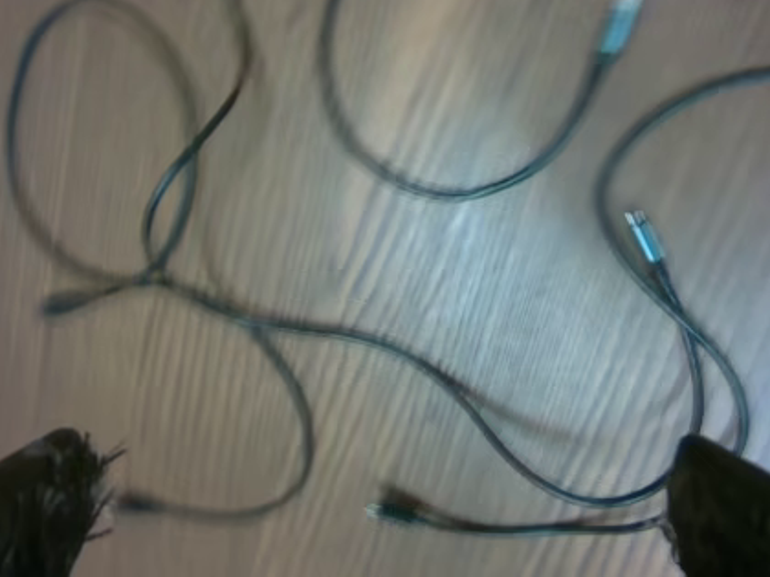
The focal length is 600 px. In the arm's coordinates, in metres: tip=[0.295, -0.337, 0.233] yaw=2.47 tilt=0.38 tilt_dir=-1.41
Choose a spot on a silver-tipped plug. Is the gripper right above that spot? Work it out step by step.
Silver-tipped plug: at (626, 2)
Where the gripper would land: (520, 235)
Error right in the image ≈ 0.046 m
Error up in the image ≈ 0.117 m
Image right, in the arm's axes = (cos(yaw), sin(yaw)) = (cos(2.47), sin(2.47)) = (-0.783, 0.622)
Image up, in the arm's axes = (-sin(yaw), cos(yaw)) = (-0.622, -0.783)
Move = error right × image right + error up × image up = 0.046 × (-0.783, 0.622) + 0.117 × (-0.622, -0.783) = (-0.109, -0.063) m
Goal = tip + move = (0.295, -0.337) + (-0.109, -0.063) = (0.186, -0.400) m
Length of the move = √((-0.109)² + (-0.063)²) = 0.126 m
Lined up (within 0.02 m)? 0.126 ≥ 0.02, so no
